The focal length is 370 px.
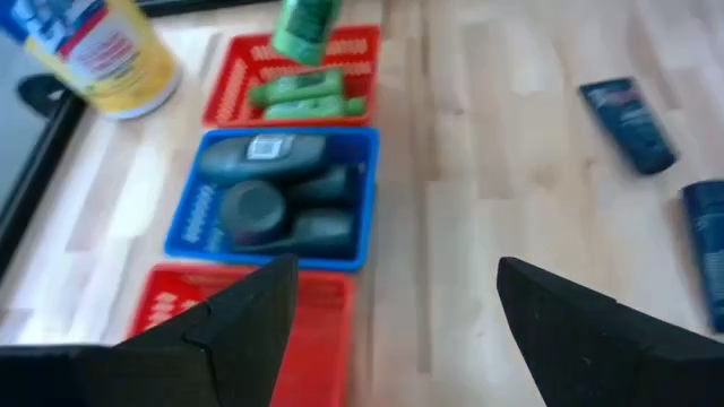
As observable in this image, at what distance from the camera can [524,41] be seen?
376 millimetres

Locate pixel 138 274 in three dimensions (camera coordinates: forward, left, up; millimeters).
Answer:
(328, 204, -60)

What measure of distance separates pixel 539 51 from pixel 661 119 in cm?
12.7

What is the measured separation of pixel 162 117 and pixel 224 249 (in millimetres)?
202

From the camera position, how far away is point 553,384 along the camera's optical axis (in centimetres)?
8.1

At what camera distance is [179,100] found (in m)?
0.420

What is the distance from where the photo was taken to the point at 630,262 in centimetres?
26.6

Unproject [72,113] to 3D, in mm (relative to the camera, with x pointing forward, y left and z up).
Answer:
(424, 342, 110)

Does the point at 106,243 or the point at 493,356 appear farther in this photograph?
the point at 106,243

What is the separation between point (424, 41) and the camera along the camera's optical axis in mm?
398

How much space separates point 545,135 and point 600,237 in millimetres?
101

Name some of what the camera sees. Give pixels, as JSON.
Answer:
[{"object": "blue mesh basket", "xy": [197, 217]}]

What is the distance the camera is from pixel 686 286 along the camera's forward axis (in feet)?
0.829

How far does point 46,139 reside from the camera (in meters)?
0.404

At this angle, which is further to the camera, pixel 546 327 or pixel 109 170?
pixel 109 170

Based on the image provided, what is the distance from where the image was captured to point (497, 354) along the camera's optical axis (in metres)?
0.254

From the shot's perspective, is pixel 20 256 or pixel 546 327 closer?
pixel 546 327

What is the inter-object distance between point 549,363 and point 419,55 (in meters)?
0.366
